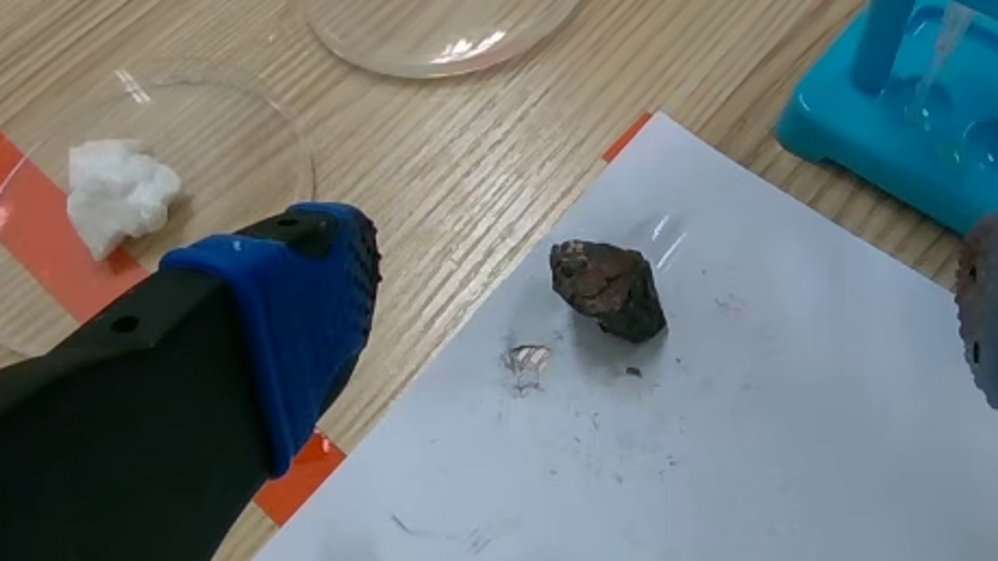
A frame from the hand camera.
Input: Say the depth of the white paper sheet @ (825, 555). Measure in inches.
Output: 6.8
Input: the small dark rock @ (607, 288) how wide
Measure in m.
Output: 0.025
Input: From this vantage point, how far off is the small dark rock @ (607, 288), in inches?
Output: 7.2
